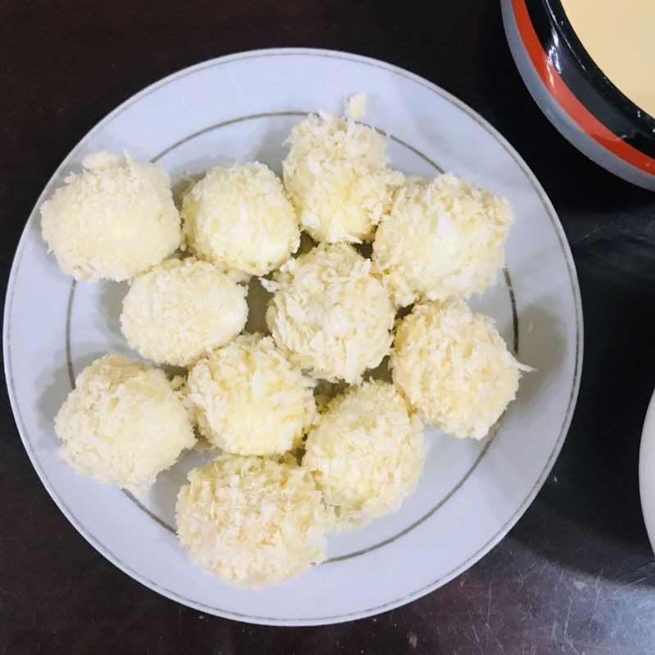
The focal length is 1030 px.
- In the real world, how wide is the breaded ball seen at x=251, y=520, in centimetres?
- 5.0 centimetres.
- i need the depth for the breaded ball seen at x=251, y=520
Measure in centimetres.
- 34.4 centimetres.
